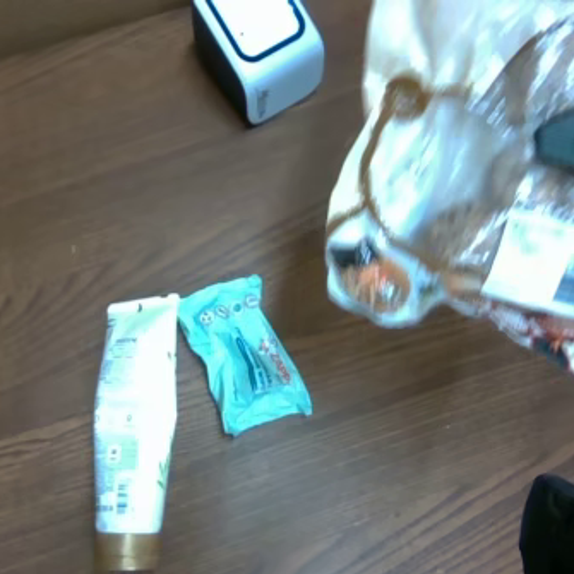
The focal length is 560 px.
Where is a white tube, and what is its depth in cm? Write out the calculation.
Pixel: (136, 391)
Opposite edges: (131, 568), (138, 299)
Size in the image = √((138 - 131)² + (568 - 299)²) = 269 px
Actual size ≈ 21.4 cm
Distance = focal length × actual size / size in the image = 560 × 21.4 / 269 = 44.6 cm
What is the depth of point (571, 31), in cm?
24.5
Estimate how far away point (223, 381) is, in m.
0.461
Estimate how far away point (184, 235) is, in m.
0.521
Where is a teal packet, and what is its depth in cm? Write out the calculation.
Pixel: (257, 386)
Opposite edges: (213, 284), (270, 421)
Size in the image = √((270 - 213)² + (421 - 284)²) = 148 px
Actual size ≈ 12.6 cm
Distance = focal length × actual size / size in the image = 560 × 12.6 / 148 = 47.7 cm
